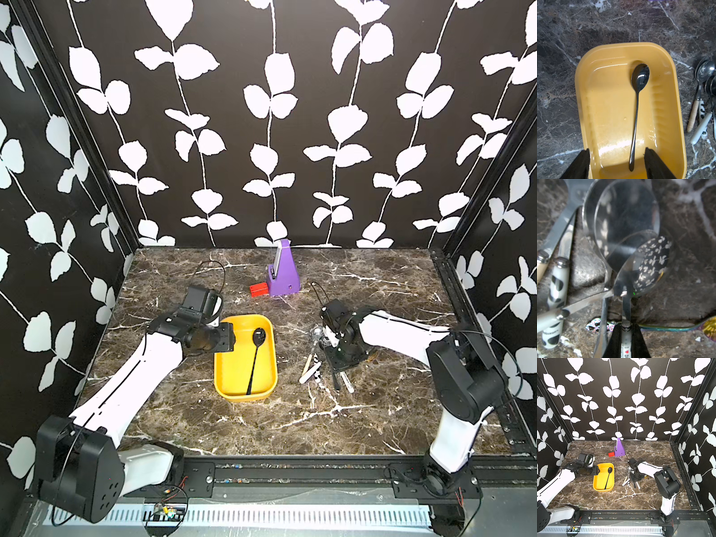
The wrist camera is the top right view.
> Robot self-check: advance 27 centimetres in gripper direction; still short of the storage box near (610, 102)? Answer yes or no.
No
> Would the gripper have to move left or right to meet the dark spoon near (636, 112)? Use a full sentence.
To bring the tool in line with the dark spoon near (636, 112), nudge it right.
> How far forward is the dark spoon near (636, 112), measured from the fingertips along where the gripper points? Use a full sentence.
Depth-wise, along the approach, the dark spoon near (636, 112) lies in front of the fingers by 12.4 centimetres.
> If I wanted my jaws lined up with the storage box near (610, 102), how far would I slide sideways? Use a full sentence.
Measured sideways from the fingers, the position of the storage box near (610, 102) is 1.0 centimetres left.
